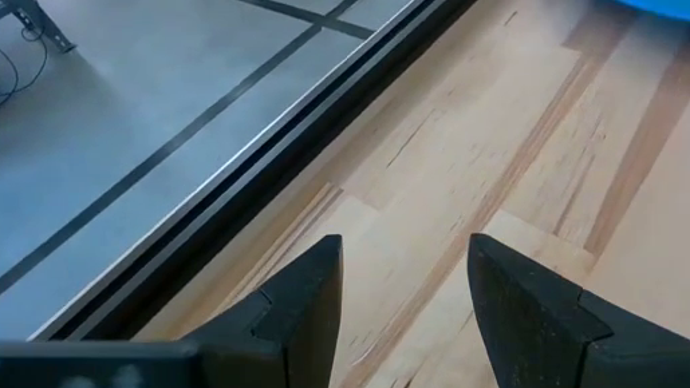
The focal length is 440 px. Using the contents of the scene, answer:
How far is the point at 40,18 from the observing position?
2451 mm

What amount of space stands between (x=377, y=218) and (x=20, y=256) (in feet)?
5.916

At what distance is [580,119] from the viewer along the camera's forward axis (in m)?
0.205

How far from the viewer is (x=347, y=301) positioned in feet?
0.596

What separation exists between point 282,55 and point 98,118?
87.7 cm

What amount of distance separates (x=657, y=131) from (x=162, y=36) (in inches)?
100.43

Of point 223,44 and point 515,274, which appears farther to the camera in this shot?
point 223,44

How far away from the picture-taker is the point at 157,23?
2457mm

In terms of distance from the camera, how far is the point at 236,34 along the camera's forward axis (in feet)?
7.110

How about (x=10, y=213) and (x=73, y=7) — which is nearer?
(x=10, y=213)

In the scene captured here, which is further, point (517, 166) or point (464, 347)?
point (517, 166)

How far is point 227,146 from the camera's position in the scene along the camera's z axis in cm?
165.5

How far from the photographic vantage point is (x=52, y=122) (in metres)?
2.074

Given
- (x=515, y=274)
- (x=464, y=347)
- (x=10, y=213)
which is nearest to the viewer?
(x=515, y=274)

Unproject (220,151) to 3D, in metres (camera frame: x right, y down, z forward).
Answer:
(-0.462, -0.159, 1.648)

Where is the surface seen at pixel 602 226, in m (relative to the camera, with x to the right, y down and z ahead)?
(0.105, 0.013, 0.170)

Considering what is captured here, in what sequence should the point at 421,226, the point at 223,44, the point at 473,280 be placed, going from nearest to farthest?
1. the point at 473,280
2. the point at 421,226
3. the point at 223,44

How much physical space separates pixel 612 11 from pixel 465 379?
232mm

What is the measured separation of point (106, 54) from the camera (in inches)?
93.23

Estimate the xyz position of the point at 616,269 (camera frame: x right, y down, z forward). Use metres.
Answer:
(0.104, 0.029, 0.159)

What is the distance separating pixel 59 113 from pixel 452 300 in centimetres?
242.6

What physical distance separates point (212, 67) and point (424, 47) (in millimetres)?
1948

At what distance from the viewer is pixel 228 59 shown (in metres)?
2.034
